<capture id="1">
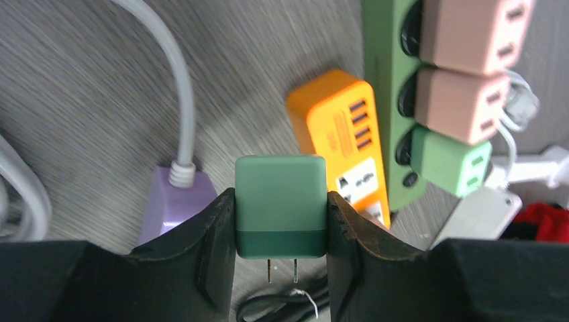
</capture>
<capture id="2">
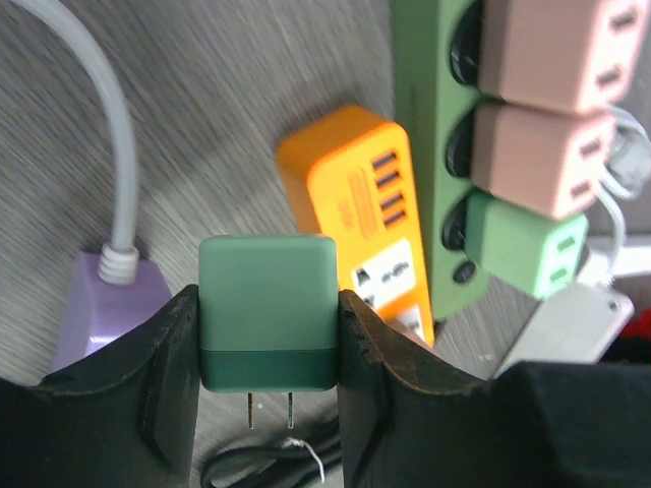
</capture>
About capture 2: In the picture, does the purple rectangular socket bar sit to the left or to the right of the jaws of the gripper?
left
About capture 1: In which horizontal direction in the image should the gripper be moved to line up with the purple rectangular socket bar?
left
